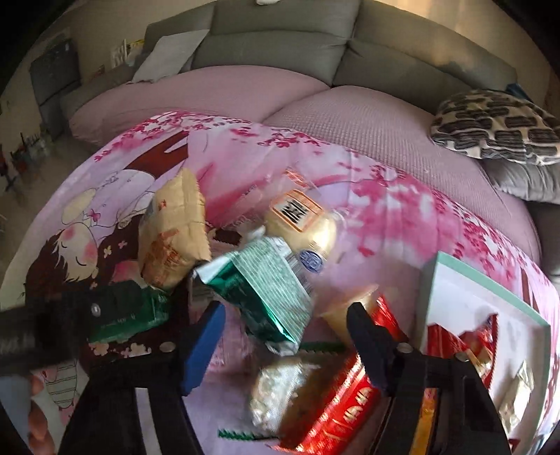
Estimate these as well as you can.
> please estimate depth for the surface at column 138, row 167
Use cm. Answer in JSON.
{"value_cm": 22.5}
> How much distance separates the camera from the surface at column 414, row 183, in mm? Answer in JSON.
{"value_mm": 252}
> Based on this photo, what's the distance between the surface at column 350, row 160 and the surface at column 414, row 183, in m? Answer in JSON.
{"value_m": 0.097}
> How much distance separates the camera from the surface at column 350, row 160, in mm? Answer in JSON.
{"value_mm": 267}
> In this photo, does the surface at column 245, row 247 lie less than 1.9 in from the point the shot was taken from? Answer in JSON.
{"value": false}
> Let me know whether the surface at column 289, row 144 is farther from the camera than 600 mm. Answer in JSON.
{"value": false}
